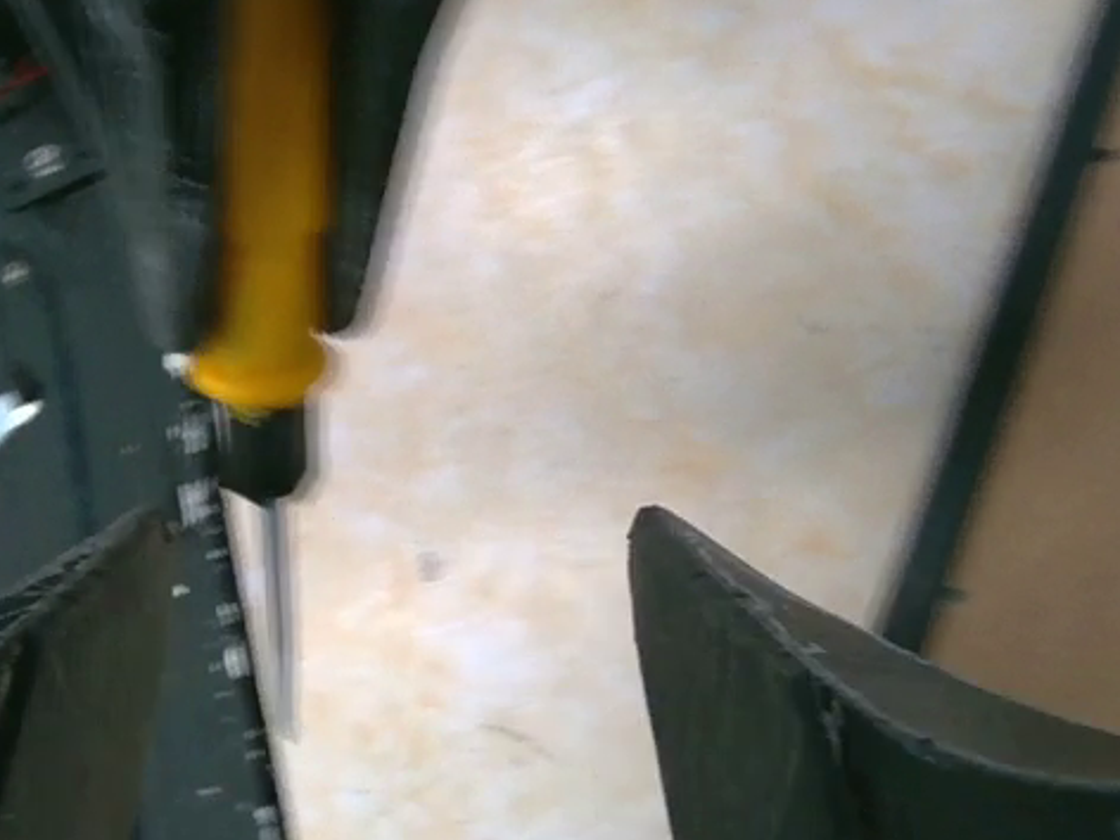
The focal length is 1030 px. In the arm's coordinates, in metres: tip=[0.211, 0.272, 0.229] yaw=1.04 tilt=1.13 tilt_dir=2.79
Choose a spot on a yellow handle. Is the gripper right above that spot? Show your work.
Yellow handle: at (255, 366)
Going straight down, the gripper lands at: (634, 586)
Offset right in the picture ≈ -0.006 m
Offset up in the picture ≈ 0.018 m
Picture right, in the arm's axes = (cos(yaw), sin(yaw)) = (cos(1.04), sin(1.04)) = (0.506, 0.862)
Picture up, in the arm's axes = (-sin(yaw), cos(yaw)) = (-0.862, 0.506)
Move = offset right × picture right + offset up × picture up = -0.006 × (0.506, 0.862) + 0.018 × (-0.862, 0.506) = (-0.019, 0.004) m
Goal = tip + move = (0.211, 0.272) + (-0.019, 0.004) = (0.192, 0.276) m
Length of the move = √((-0.019)² + 0.004²) = 0.019 m
Lined up (within 0.02 m)? 0.019 < 0.02, so yes
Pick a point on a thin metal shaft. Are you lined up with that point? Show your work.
Thin metal shaft: at (283, 620)
Going straight down, the gripper lands at: (634, 586)
Offset right in the picture ≈ -0.135 m
Offset up in the picture ≈ -0.012 m
Picture right, in the arm's axes = (cos(yaw), sin(yaw)) = (cos(1.04), sin(1.04)) = (0.506, 0.862)
Picture up, in the arm's axes = (-sin(yaw), cos(yaw)) = (-0.862, 0.506)
Move = offset right × picture right + offset up × picture up = -0.135 × (0.506, 0.862) + (-0.012) × (-0.862, 0.506) = (-0.058, -0.122) m
Goal = tip + move = (0.211, 0.272) + (-0.058, -0.122) = (0.153, 0.150) m
Length of the move = √((-0.058)² + (-0.122)²) = 0.135 m
Lined up (within 0.02 m)? 0.135 ≥ 0.02, so no
